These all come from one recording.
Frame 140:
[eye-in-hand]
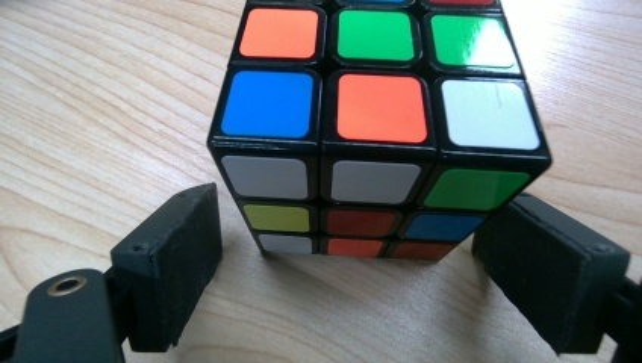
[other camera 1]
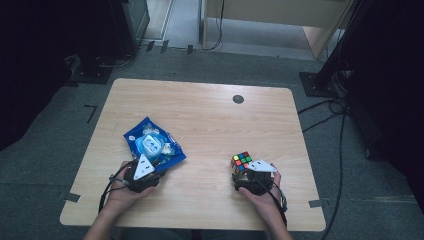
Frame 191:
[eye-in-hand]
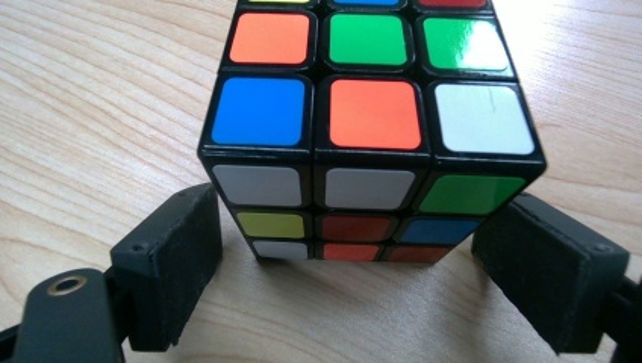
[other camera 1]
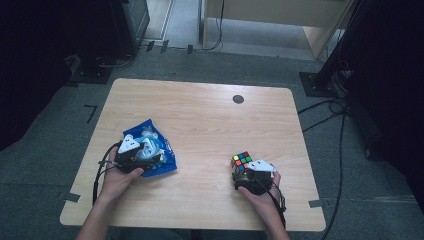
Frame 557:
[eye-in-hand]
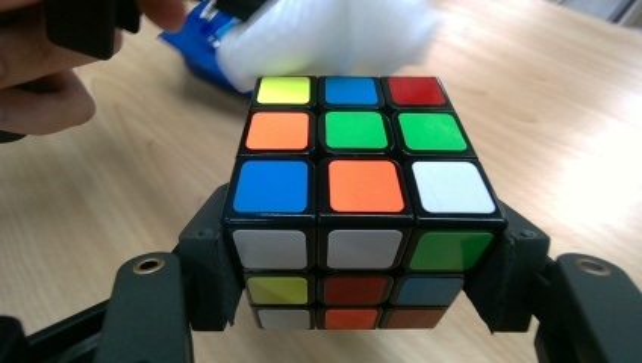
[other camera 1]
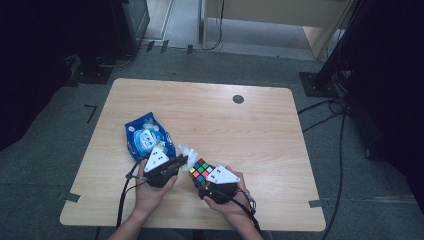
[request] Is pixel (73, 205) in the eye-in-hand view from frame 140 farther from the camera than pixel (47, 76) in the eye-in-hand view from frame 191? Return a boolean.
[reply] false
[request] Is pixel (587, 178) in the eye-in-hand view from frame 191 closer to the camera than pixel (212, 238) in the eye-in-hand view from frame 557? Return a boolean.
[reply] false
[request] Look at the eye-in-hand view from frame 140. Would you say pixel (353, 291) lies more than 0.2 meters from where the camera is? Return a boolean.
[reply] false
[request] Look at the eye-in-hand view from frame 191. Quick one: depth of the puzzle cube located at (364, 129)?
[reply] 0.049 meters
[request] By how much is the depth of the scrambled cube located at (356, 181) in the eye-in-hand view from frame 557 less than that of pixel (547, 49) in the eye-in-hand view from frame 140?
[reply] 0.073 meters
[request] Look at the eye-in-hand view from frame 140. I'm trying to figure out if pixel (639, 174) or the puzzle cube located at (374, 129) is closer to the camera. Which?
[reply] the puzzle cube located at (374, 129)
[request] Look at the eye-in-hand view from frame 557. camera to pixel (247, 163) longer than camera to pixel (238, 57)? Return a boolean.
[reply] false
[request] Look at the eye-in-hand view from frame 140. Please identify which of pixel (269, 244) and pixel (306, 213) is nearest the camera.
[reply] pixel (306, 213)
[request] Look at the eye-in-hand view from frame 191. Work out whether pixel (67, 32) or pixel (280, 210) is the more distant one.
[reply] pixel (67, 32)
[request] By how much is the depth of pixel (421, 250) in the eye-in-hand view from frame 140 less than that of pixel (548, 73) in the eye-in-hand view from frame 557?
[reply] 0.201 meters
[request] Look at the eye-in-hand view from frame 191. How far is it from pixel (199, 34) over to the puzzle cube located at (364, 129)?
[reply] 0.136 meters
